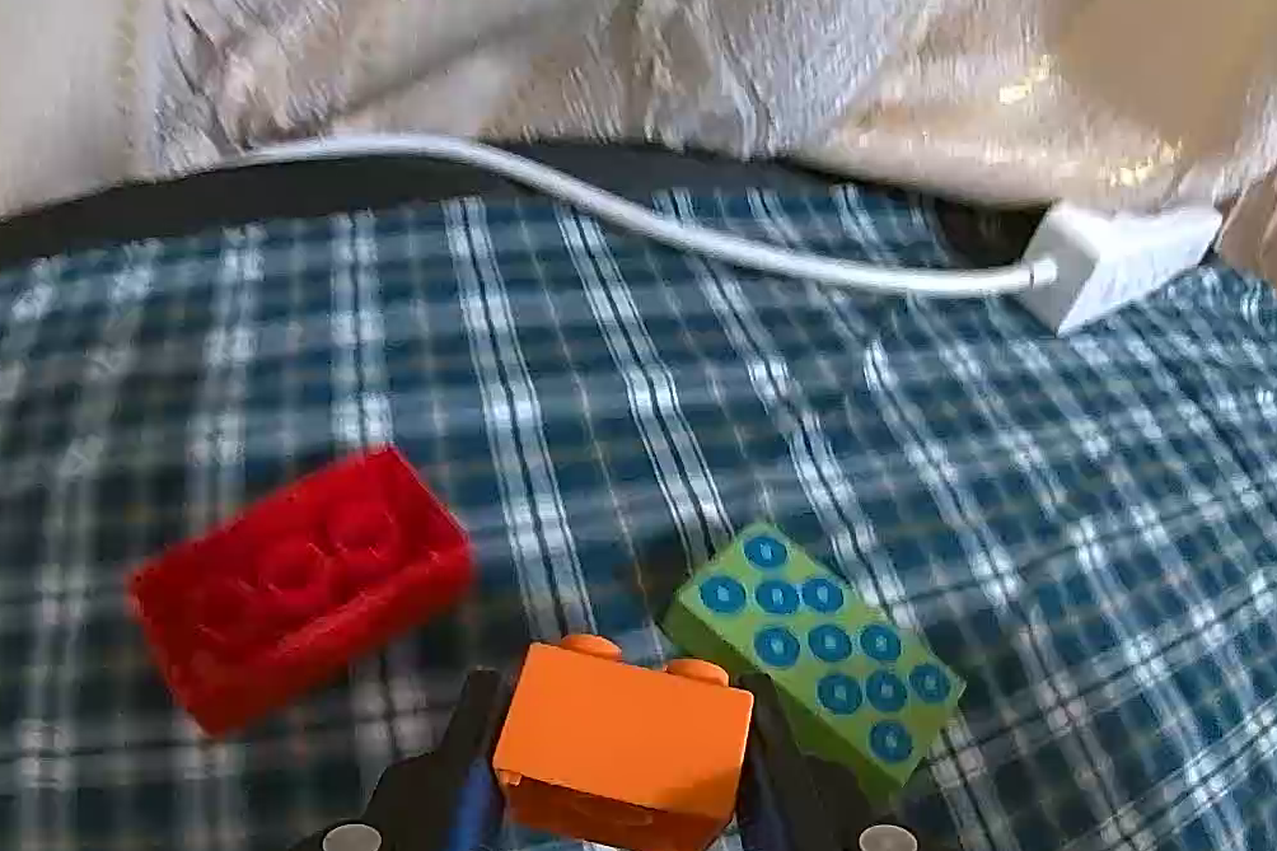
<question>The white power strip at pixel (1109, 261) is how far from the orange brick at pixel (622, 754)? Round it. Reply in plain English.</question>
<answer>Taking depth into account, the orange brick at pixel (622, 754) and the white power strip at pixel (1109, 261) are 26 centimeters apart.</answer>
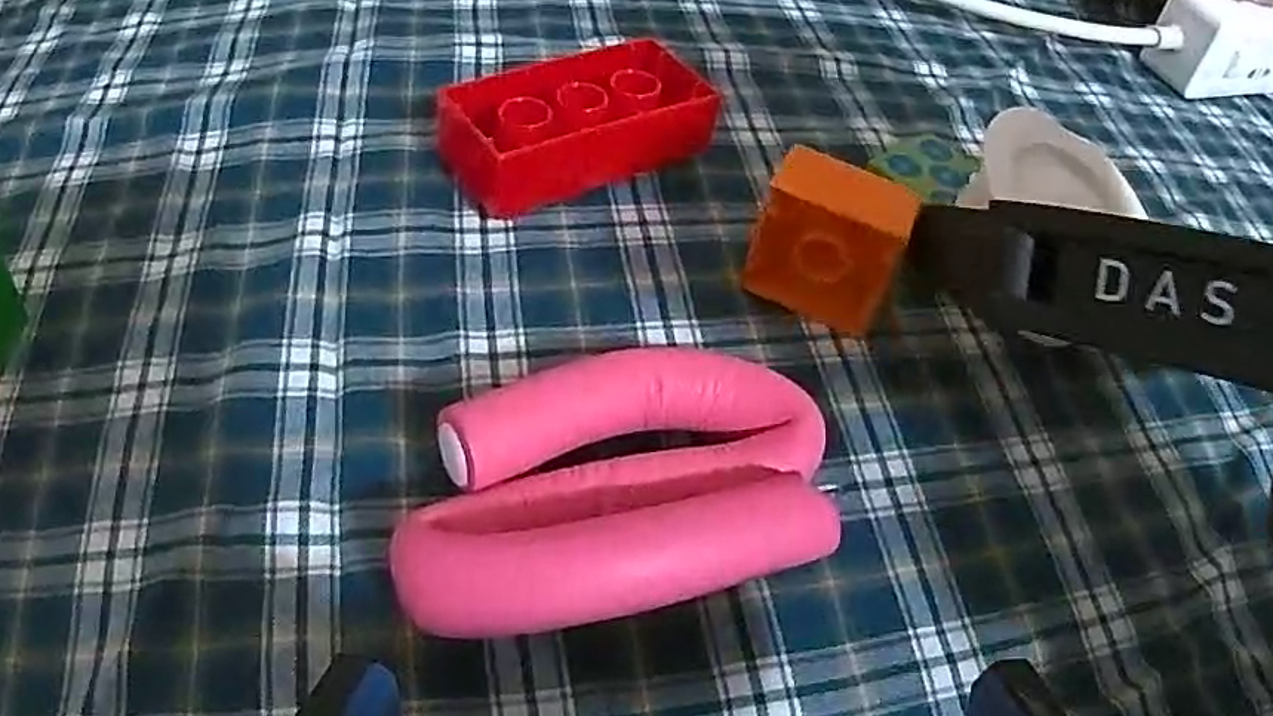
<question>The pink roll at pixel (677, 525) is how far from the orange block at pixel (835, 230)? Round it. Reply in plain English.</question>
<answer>Taking depth into account, the orange block at pixel (835, 230) and the pink roll at pixel (677, 525) are 8 centimeters apart.</answer>
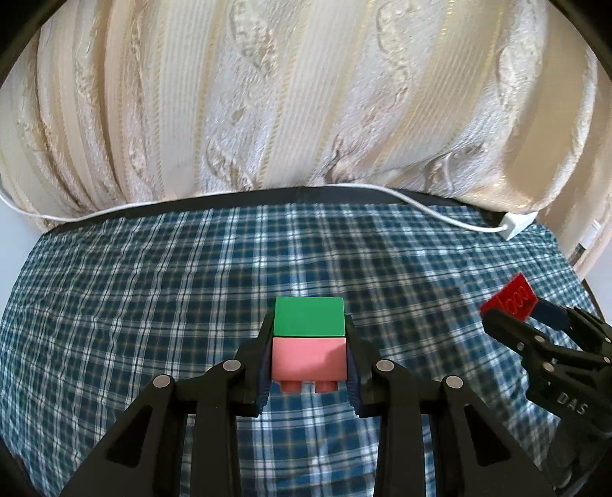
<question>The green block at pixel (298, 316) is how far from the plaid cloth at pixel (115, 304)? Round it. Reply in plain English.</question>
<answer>Taking depth into account, the plaid cloth at pixel (115, 304) and the green block at pixel (298, 316) are 22 centimeters apart.</answer>
